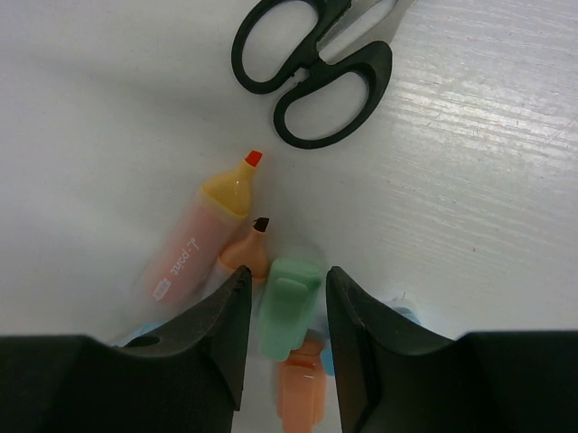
[request] The point at (428, 139) to the point at (420, 210), how far?
(1) 2.9 cm
(2) 4.7 cm
[reply] (1)
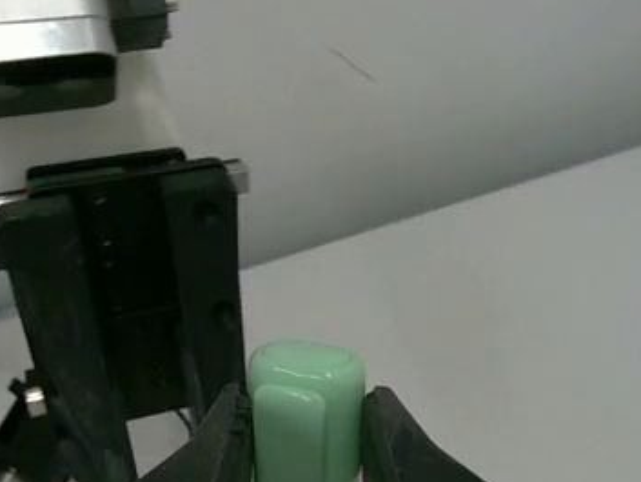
[request] The point at (385, 68) to the point at (532, 202), how far?
(1) 23.0 cm
(2) 86.8 cm
(3) 44.7 cm
[reply] (1)
